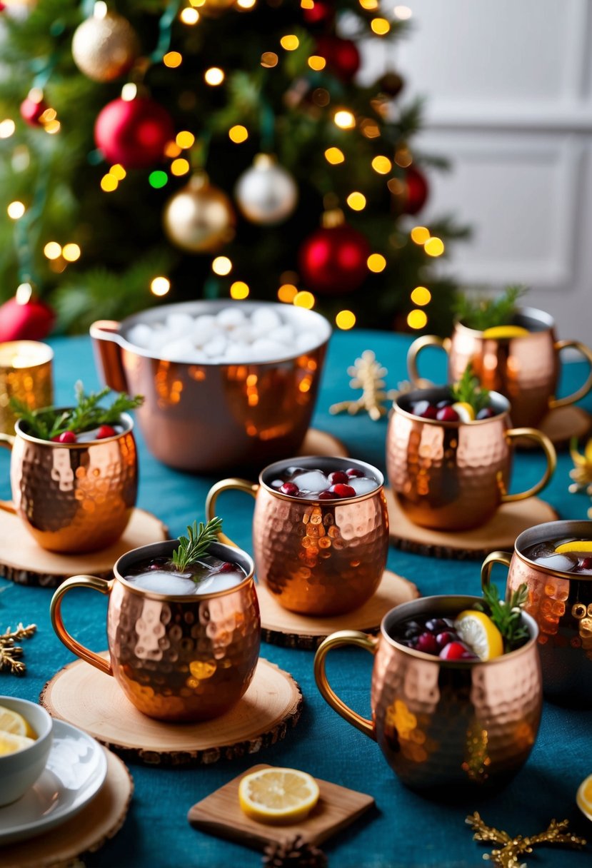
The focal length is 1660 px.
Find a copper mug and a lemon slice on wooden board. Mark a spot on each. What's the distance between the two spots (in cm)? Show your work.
Copper mug: pixel (443, 703), depth ≈ 91.6 cm
Lemon slice on wooden board: pixel (278, 795), depth ≈ 92.0 cm
Gap in the image plane ≈ 10.5 cm
Depth gap = 92.0 − 91.6 = 0.4 cm
Distance = √(gap in the image plane² + depth gap²) = √(10.5² + 0.4²) = 10.5 cm
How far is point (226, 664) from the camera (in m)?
0.978
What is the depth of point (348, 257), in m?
1.953
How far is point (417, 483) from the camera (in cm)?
122.5
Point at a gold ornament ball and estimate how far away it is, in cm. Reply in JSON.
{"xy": [198, 217], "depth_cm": 190.1}
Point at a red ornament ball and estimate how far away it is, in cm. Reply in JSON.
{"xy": [133, 132], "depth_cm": 177.5}
